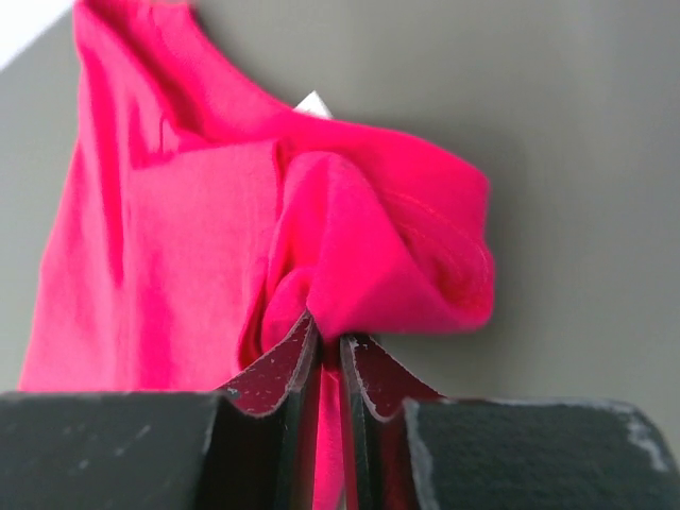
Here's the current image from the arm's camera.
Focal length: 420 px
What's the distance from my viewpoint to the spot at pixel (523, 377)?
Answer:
Around 12.4cm.
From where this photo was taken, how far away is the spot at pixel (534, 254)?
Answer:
The spot at pixel (534, 254) sits about 12.1cm away.
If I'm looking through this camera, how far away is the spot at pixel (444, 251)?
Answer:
Its depth is about 12.7cm.
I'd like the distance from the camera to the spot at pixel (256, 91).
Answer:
Looks like 16.4cm.
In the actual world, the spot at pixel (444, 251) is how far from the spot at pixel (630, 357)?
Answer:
Just about 5.7cm.
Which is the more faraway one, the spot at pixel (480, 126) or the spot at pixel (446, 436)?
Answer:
The spot at pixel (480, 126) is deeper.
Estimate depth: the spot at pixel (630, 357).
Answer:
About 11.0cm from the camera.
